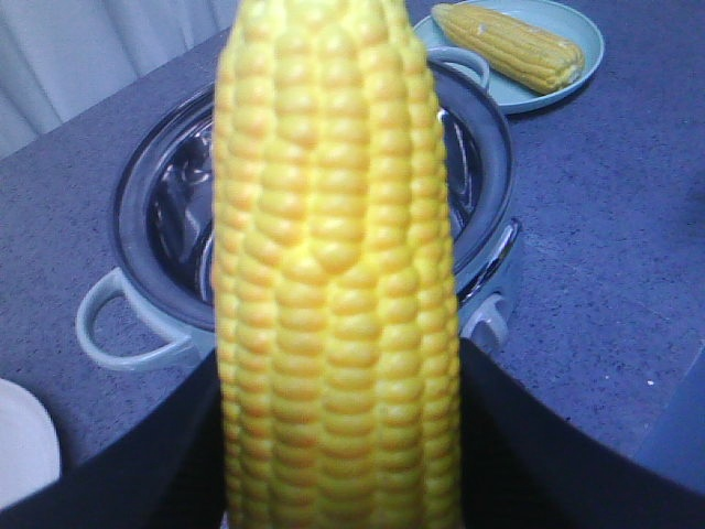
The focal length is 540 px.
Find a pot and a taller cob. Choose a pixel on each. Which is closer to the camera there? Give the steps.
Pot: at (162, 215), depth ≈ 35.2 cm
Taller cob: at (336, 320), depth ≈ 8.7 cm
Comparison: 8.7 < 35.2
Closer: taller cob
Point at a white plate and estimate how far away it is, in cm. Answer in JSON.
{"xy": [554, 17], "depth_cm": 58.8}
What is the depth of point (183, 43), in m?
0.699
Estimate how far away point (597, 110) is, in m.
0.511
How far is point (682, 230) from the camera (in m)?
0.415
